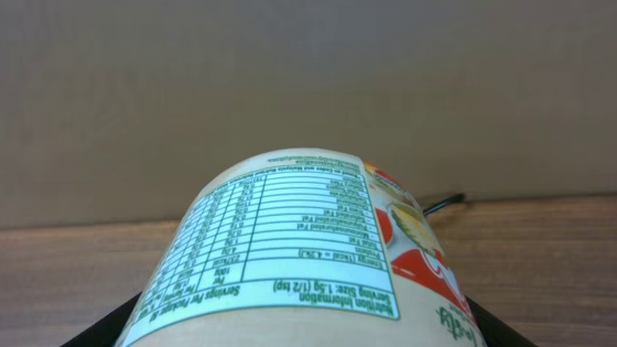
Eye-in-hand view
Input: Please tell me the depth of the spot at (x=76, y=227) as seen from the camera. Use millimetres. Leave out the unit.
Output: 367
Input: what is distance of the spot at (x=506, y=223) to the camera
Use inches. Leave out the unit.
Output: 12.1
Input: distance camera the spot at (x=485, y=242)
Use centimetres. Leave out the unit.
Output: 29.7
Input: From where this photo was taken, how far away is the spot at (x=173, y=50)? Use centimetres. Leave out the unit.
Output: 21.5
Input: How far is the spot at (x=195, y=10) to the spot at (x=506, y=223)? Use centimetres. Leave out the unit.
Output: 29.0
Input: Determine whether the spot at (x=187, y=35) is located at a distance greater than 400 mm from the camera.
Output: No.
